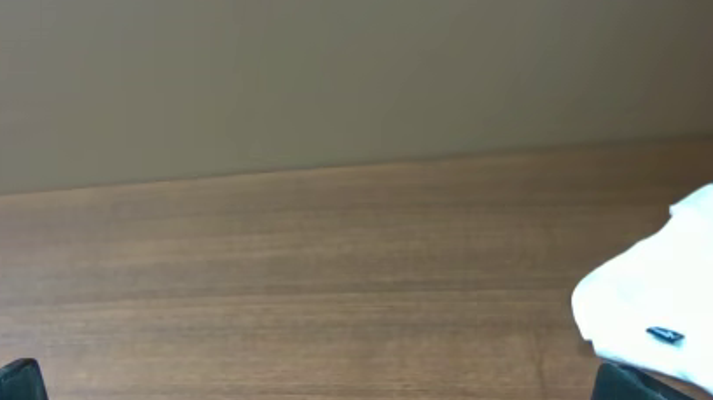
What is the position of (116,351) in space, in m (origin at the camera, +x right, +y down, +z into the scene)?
(-0.172, 0.108, 0.399)

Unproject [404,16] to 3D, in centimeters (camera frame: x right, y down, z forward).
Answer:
(4.6, -17.9, 55.0)

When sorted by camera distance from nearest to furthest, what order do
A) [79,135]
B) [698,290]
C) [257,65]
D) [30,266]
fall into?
[698,290] → [30,266] → [257,65] → [79,135]

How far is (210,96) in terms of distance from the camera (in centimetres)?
60.5

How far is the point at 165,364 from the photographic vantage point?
1.257 ft

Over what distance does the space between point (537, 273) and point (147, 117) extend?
44.1 cm

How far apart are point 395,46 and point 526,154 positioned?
0.599 ft

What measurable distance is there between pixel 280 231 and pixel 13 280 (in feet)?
0.807

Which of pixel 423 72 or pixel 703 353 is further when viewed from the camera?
pixel 423 72

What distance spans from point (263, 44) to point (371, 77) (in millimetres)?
116

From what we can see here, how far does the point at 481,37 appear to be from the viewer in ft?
1.824

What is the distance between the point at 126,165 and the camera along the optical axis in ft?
2.148

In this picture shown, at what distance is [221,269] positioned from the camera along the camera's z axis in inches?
18.89

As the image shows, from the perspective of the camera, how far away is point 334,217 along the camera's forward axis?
53.9cm

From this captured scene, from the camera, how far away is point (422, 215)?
1.718ft

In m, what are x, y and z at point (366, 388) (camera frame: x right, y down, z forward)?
(0.005, 0.114, 0.346)

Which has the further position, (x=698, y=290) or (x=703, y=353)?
(x=698, y=290)

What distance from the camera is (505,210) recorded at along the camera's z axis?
51.4 cm

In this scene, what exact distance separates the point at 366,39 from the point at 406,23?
0.139 ft

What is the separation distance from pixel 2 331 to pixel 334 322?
0.265 metres

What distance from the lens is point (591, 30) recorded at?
547 mm

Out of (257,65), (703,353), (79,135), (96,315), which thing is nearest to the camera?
(703,353)

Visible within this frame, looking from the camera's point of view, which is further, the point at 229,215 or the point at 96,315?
the point at 229,215
